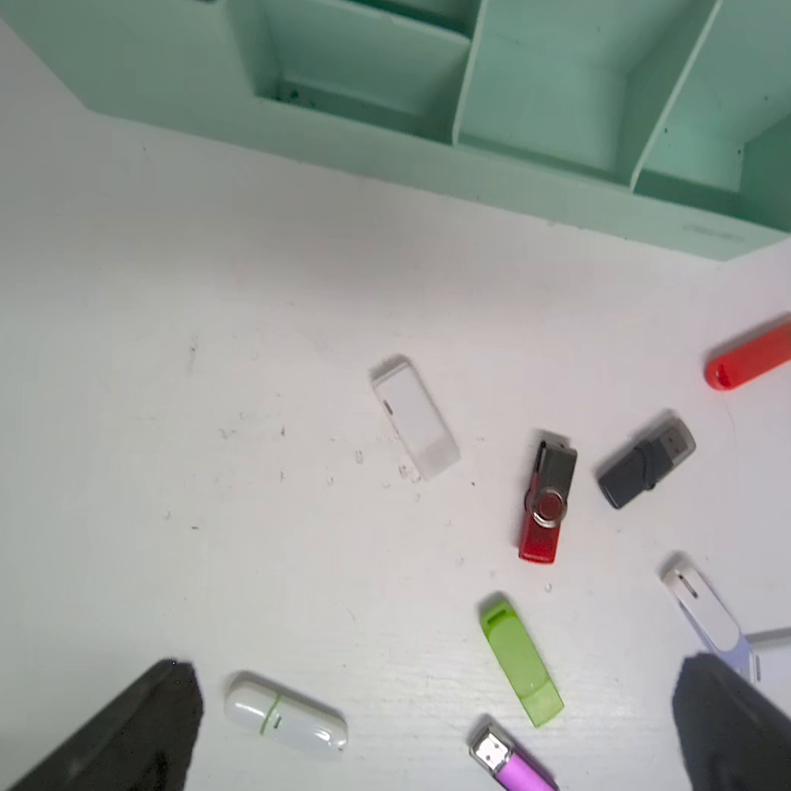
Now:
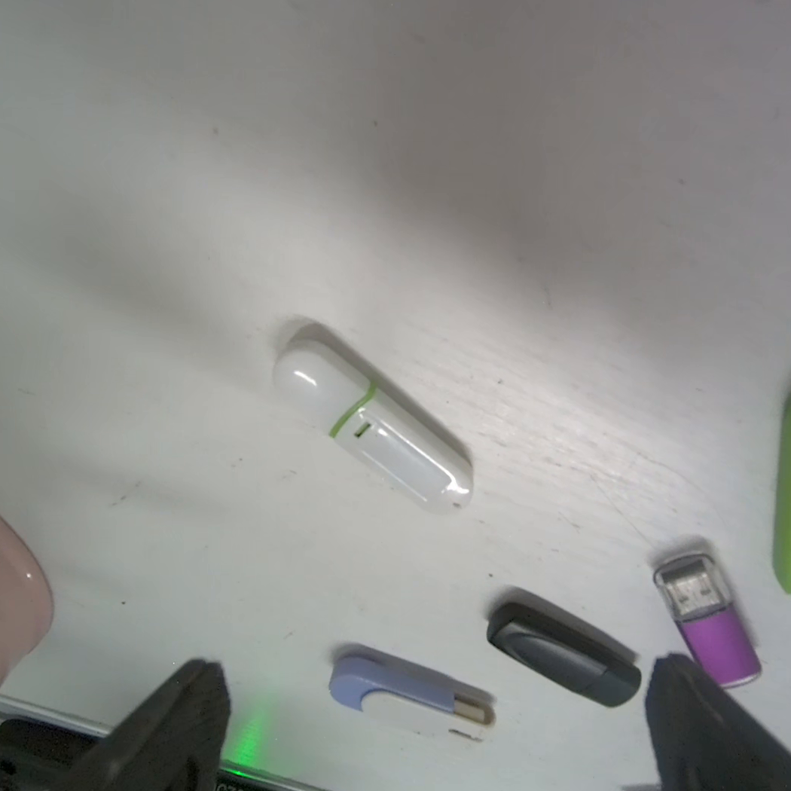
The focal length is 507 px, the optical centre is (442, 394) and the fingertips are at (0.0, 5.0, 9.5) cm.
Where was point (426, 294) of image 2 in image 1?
[294, 635]
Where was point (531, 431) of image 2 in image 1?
[369, 687]
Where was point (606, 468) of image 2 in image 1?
[416, 692]
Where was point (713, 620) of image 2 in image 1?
[510, 764]
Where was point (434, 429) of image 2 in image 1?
[317, 707]
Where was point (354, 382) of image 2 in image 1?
[267, 696]
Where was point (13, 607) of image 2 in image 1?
out of view
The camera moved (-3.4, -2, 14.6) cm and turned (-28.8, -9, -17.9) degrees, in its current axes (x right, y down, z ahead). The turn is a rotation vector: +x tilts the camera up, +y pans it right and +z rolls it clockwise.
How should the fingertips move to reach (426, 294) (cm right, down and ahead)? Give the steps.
Match in image 1: (294, 635)
Lens distortion: small, but non-square pixels can throw off triangulation
Depth ~ 11.2 cm
Right of the camera = (x - centre x) * depth / focal length = (426 - 442) * 11.2 / 507 = -0.4 cm
Down from the camera = (y - centre y) * depth / focal length = (294 - 394) * 11.2 / 507 = -2.2 cm
Offset = (right, down, depth) - fingertips = (-0.4, -2.2, 11.2) - (0.0, 5.0, 9.5) = (-0.4, -7.2, 1.7) cm
If I closed now, would that point be between the fingertips? no
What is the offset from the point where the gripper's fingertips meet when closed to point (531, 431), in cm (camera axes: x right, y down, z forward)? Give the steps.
Match in image 1: (369, 687)
Lens distortion: small
With the camera's turn undone = (369, 687) rotated by (28.8, 9, 17.9) degrees = (416, 387)
Parallax in x = 416 - 531 = -115 px
Pixels from centre = 416 - 442 = -26 px
Depth = (focal length * move right - pixels from centre * move ahead) / parallax = (507 * (-3.4) - (-26) * 14.6) / (-115) = (-1723.8 - (-379.6)) / (-115) = -1344.2 / (-115) = 11.7 cm
Right of the camera = (x - centre x) * depth / focal length = (531 - 442) * 11.7 / 507 = 2.1 cm
Down from the camera = (y - centre y) * depth / focal length = (431 - 394) * 11.7 / 507 = 0.9 cm
Offset = (right, down, depth) - fingertips = (2.1, 0.9, 11.7) - (0.0, 5.0, 9.5) = (2.1, -4.1, 2.2) cm
If I closed now, would that point be between the fingertips? no
